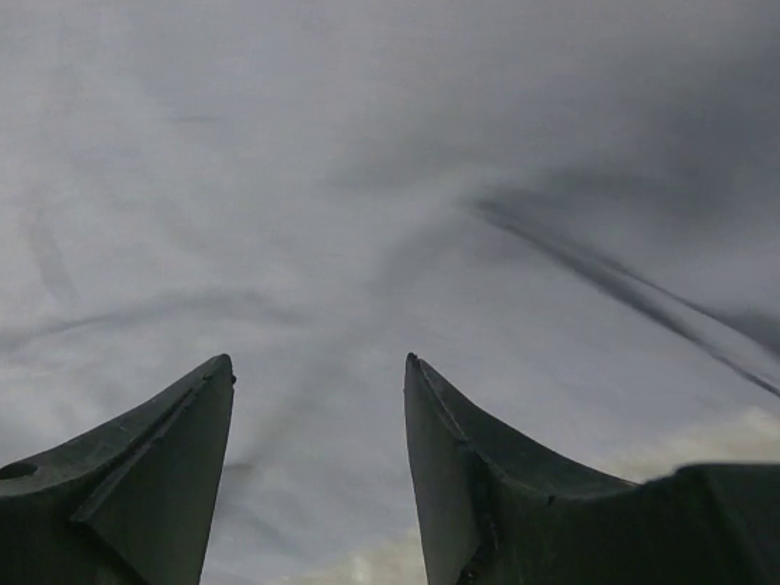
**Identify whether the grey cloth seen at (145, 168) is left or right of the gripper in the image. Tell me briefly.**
Hmm, left.

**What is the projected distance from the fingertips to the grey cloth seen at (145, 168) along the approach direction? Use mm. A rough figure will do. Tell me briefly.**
95 mm in the pointing direction.

